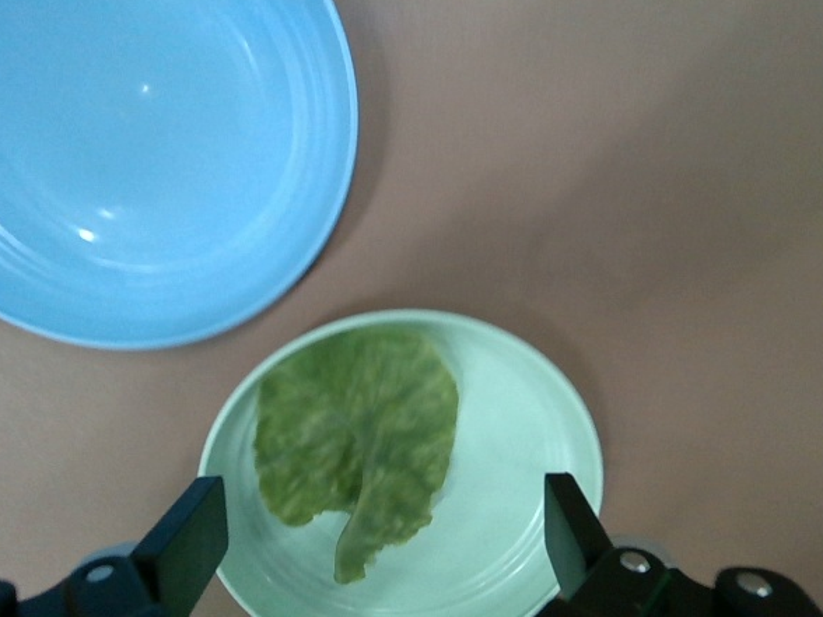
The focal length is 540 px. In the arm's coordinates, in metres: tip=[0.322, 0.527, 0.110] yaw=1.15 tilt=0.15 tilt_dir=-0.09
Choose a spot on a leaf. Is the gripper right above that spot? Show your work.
Leaf: at (357, 407)
Where the gripper would land: (386, 357)
Error right in the picture ≈ -0.015 m
Error up in the picture ≈ -0.025 m
Picture right, in the arm's axes = (cos(yaw), sin(yaw)) = (cos(1.15), sin(1.15)) = (0.408, 0.913)
Picture up, in the arm's axes = (-sin(yaw), cos(yaw)) = (-0.913, 0.408)
Move = error right · picture right + error up · picture up = -0.015 · (0.408, 0.913) + (-0.025) · (-0.913, 0.408) = (0.017, -0.024) m
Goal = tip + move = (0.322, 0.527) + (0.017, -0.024) = (0.339, 0.503) m
Length of the move = √(0.017² + (-0.024)²) = 0.029 m
Lined up (within 0.02 m)? 0.029 ≥ 0.02, so no
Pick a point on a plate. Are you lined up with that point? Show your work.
Plate: at (479, 561)
Where the gripper would land: (386, 357)
Error right in the picture ≈ 0.047 m
Error up in the picture ≈ -0.125 m
Picture right, in the arm's axes = (cos(yaw), sin(yaw)) = (cos(1.15), sin(1.15)) = (0.408, 0.913)
Picture up, in the arm's axes = (-sin(yaw), cos(yaw)) = (-0.913, 0.408)
Move = error right · picture right + error up · picture up = 0.047 · (0.408, 0.913) + (-0.125) · (-0.913, 0.408) = (0.133, -0.008) m
Goal = tip + move = (0.322, 0.527) + (0.133, -0.008) = (0.455, 0.519) m
Length of the move = √(0.133² + (-0.008)²) = 0.133 m
Lined up (within 0.02 m)? 0.133 ≥ 0.02, so no
